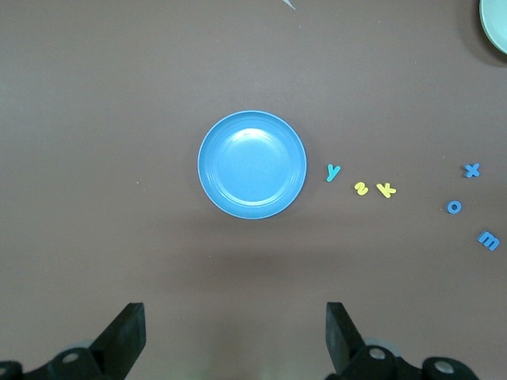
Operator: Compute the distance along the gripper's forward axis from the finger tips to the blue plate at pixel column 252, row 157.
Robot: about 16.4 inches
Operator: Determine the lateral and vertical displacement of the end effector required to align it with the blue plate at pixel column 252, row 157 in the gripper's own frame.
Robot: right by 0.1 inches, up by 3.6 inches
